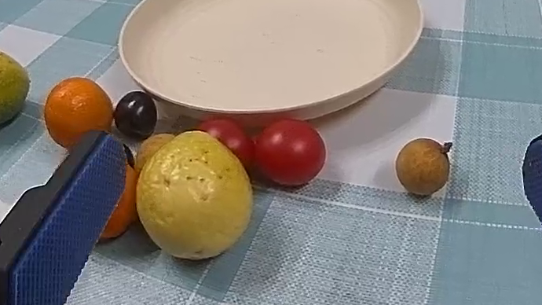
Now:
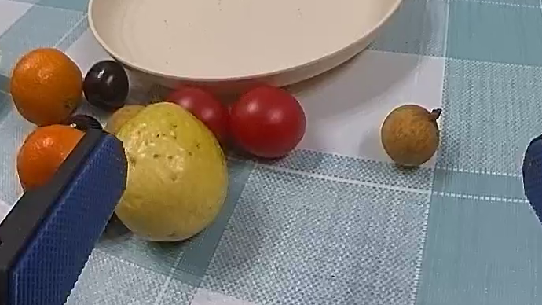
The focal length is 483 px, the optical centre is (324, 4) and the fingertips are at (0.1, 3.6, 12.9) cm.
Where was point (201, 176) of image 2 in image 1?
[230, 197]
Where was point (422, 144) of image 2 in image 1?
[434, 174]
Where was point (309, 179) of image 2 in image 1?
[328, 206]
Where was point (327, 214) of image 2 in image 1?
[344, 238]
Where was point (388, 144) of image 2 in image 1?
[402, 174]
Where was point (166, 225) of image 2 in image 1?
[193, 243]
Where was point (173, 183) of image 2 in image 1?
[204, 203]
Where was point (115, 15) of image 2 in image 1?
[143, 49]
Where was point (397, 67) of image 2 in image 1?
[412, 105]
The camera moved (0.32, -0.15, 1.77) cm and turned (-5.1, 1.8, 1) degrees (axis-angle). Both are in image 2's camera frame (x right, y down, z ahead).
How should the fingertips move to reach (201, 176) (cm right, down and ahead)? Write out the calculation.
Same point in image 1: (230, 197)
Lens distortion: too large to triangulate
Depth by eye ≈ 16.4 cm
Right of the camera ≈ -4.5 cm
Down from the camera ≈ 6.2 cm
Offset = (right, down, depth) − fingertips = (-4.5, 6.2, 16.4) − (0.1, 3.6, 12.9) = (-4.6, 2.6, 3.5) cm
Would closing now pinch that exact spot? no
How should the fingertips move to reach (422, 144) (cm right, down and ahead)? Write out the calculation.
Same point in image 1: (434, 174)
Lens distortion: too large to triangulate
Depth by eye ≈ 19.0 cm
Right of the camera ≈ 4.0 cm
Down from the camera ≈ 5.7 cm
Offset = (right, down, depth) − fingertips = (4.0, 5.7, 19.0) − (0.1, 3.6, 12.9) = (3.9, 2.1, 6.1) cm
Would closing now pinch that exact spot? no
